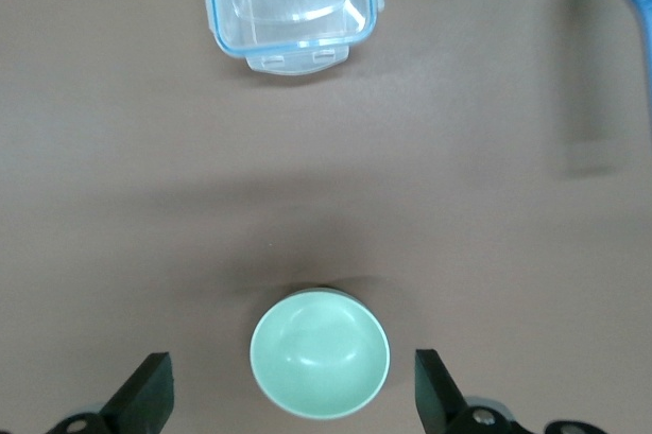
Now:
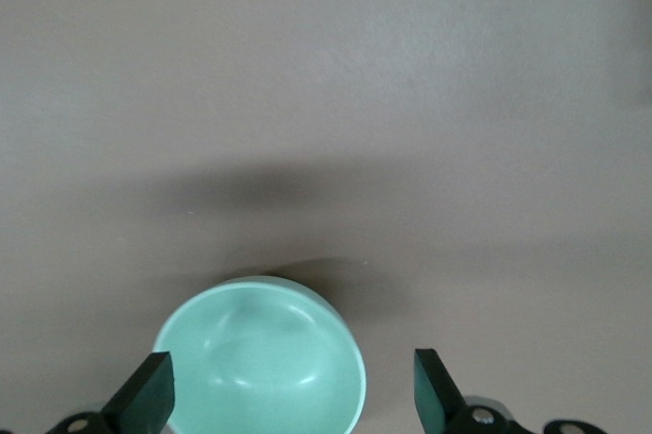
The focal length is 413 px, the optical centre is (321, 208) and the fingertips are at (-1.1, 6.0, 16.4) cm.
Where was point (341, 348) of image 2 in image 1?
[372, 336]
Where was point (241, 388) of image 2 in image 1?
[303, 364]
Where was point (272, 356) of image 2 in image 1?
[324, 342]
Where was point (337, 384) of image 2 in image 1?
[370, 360]
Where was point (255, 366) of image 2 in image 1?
[312, 349]
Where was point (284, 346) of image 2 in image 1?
[332, 335]
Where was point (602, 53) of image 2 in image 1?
[542, 146]
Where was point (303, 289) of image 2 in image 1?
[348, 296]
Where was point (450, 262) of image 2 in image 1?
[445, 280]
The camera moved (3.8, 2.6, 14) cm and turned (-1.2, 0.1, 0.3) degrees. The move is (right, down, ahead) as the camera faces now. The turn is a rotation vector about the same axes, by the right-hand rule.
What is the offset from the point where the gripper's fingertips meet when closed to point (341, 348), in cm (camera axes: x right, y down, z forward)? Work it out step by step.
Same point in image 1: (372, 336)
Lens distortion: small
Corrected for the turn = (372, 336) rotated by (1.2, -0.1, -0.3) degrees = (372, 326)
Shift in x = 372 - 341 = 31 px
Pixels from centre = 372 - 321 = 51 px
Depth = (focal length * move right - pixels from centre * move ahead) / shift = (413 * 3.8 - 51 * 14) / 31 = (1569.4 - 714) / 31 = 855.4 / 31 = 27.6 cm
Right of the camera = (x - centre x) * depth / focal length = (341 - 321) * 27.6 / 413 = 1.3 cm
Down from the camera = (y - centre y) * depth / focal length = (348 - 208) * 27.6 / 413 = 9.4 cm
Offset = (right, down, depth) - fingertips = (1.3, 9.4, 27.6) - (-1.1, 6.0, 16.4) = (2.4, 3.4, 11.2) cm
Between the fingers? no
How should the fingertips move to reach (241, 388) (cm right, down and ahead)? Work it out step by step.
Same point in image 1: (303, 364)
Lens distortion: small
Corrected for the turn = (303, 364) rotated by (1.2, -0.1, -0.3) degrees = (303, 354)
Shift in x = 303 - 241 = 62 px
Pixels from centre = 303 - 321 = -18 px
Depth = (focal length * move right - pixels from centre * move ahead) / shift = (413 * 3.8 - (-18) * 14) / 62 = (1569.4 - (-252)) / 62 = 1821.4 / 62 = 29.4 cm
Right of the camera: about -5.7 cm
Down from the camera: about 13.0 cm
Offset = (right, down, depth) - fingertips = (-5.7, 13.0, 29.4) - (-1.1, 6.0, 16.4) = (-4.6, 7.0, 13.0) cm
Between the fingers? no
